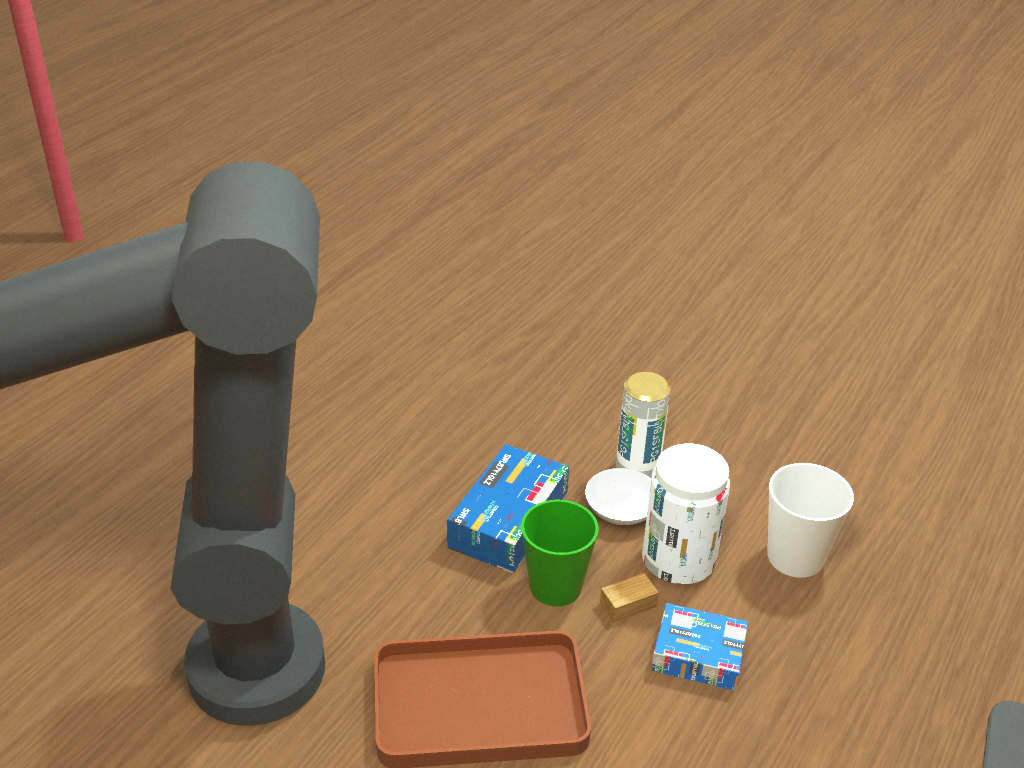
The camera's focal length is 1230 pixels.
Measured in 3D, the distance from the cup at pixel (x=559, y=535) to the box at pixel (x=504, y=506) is 0.07 m.
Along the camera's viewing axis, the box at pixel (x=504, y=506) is 1.37 m out.
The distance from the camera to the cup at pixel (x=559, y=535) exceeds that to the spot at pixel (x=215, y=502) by 0.29 m.
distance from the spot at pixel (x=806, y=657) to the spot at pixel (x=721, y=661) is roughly 0.10 m
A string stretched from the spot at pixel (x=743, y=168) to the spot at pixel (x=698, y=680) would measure 1.09 m.
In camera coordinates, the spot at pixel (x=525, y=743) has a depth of 1.16 m.
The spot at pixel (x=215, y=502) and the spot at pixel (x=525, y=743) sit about 0.37 m from each other.
